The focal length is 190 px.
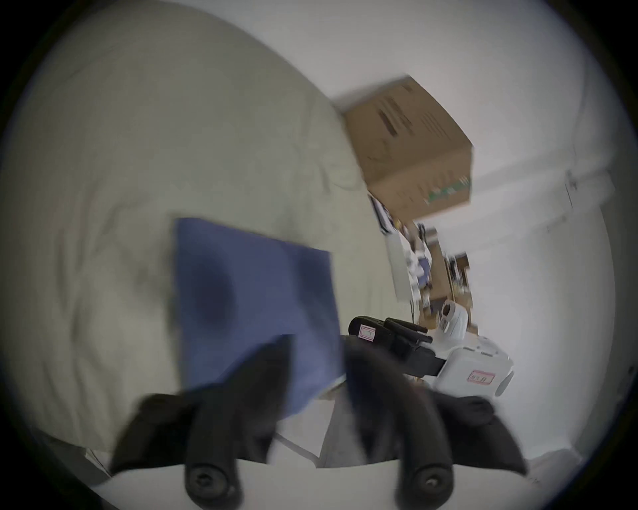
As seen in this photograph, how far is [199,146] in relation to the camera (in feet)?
0.59

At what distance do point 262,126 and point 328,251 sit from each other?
274 mm

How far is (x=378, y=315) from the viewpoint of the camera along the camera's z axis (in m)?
0.48

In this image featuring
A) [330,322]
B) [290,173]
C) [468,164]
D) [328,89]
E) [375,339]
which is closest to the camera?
[375,339]

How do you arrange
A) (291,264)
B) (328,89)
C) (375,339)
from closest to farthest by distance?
(375,339)
(291,264)
(328,89)

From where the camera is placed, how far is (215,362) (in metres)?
0.14

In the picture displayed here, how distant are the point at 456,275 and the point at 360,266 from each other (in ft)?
7.66

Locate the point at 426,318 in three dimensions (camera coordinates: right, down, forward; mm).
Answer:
(989, 577, 1505)

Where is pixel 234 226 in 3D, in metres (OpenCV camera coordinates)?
(-0.098, -0.033, 0.202)

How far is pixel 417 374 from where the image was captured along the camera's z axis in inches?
6.23

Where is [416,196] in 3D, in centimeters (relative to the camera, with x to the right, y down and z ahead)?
(47.4, -29.2, 81.5)

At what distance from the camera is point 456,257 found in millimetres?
2369

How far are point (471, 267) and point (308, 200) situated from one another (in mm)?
3065

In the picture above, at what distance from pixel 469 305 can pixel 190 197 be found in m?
2.76

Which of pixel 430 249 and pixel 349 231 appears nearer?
pixel 349 231

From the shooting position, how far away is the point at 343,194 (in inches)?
19.38

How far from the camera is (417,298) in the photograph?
717 millimetres

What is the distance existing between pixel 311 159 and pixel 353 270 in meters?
0.27

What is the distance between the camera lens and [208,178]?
0.609ft

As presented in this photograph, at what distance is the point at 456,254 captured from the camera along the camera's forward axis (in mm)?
2350

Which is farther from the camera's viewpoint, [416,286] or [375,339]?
[416,286]

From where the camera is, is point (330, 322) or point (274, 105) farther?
point (274, 105)

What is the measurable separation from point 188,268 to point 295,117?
0.46m
